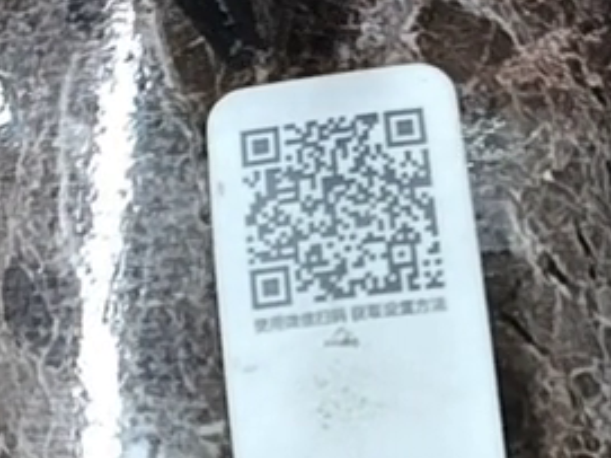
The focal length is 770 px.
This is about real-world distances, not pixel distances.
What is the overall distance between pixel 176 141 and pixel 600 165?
0.234 ft

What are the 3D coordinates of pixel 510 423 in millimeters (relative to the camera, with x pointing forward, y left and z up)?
(114, -32, -30)

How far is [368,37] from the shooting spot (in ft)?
0.433

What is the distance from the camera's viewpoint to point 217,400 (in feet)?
0.388

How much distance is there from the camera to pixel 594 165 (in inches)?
4.86

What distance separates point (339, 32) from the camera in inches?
5.22

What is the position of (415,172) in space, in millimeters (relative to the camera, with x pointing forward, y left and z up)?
(102, -15, 8)

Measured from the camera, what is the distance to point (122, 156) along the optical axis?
0.130 meters

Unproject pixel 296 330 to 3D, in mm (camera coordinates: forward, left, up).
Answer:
(99, 1, -13)

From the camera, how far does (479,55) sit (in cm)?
13.0

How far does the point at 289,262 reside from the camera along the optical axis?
0.332 ft

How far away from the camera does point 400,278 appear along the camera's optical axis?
9.9 cm

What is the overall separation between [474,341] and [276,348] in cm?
2.6

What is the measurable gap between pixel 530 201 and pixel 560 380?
0.097ft

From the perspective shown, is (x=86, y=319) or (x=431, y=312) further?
(x=86, y=319)

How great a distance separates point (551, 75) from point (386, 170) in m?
0.045

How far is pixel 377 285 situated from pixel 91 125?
63mm

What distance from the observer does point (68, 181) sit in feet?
0.425

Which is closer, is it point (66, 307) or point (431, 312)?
point (431, 312)
